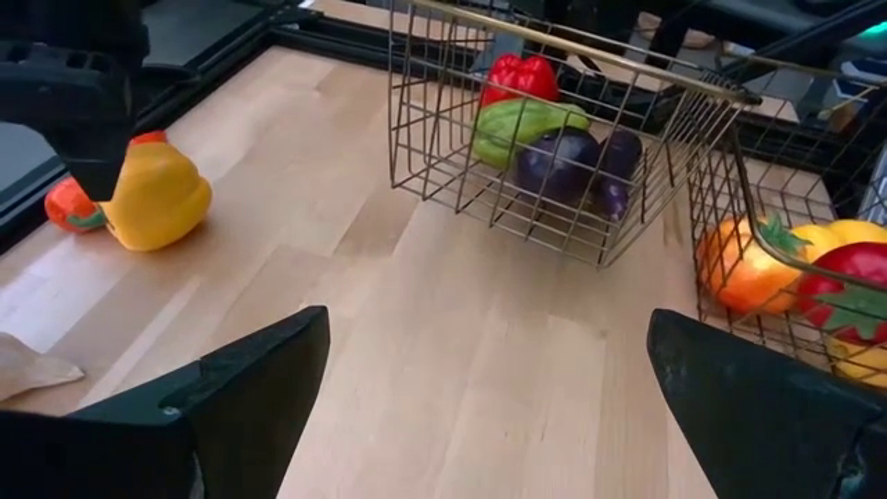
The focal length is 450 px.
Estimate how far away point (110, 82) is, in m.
0.21
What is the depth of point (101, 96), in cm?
21.3
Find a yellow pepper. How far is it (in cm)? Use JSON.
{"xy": [158, 207], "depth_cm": 34.1}
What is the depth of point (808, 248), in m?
0.35
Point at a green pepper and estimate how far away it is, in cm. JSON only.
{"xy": [543, 117], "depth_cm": 34.8}
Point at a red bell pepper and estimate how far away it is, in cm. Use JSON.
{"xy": [841, 307], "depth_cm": 31.1}
